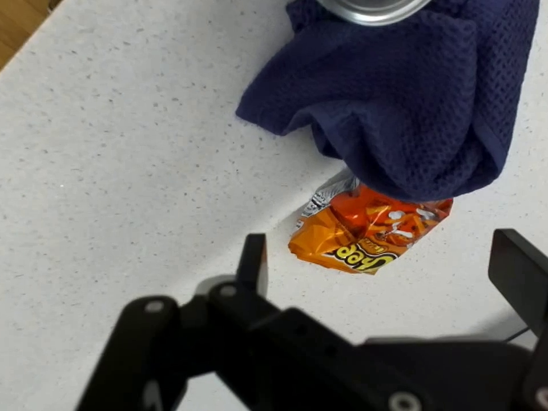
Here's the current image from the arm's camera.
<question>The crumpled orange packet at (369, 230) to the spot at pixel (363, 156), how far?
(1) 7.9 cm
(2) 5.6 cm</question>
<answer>(1) 7.9 cm</answer>
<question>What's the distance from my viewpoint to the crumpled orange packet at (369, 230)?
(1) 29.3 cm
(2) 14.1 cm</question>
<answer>(1) 29.3 cm</answer>
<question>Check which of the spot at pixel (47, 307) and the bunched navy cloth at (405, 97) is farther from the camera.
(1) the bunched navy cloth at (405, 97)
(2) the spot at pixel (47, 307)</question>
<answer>(2) the spot at pixel (47, 307)</answer>
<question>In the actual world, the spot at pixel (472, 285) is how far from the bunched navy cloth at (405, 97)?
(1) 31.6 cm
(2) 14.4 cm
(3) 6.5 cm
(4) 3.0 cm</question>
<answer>(1) 31.6 cm</answer>
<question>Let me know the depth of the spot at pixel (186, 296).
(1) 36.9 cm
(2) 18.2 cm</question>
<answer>(1) 36.9 cm</answer>
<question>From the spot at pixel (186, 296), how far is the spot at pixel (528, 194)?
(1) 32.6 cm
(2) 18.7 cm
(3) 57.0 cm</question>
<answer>(1) 32.6 cm</answer>
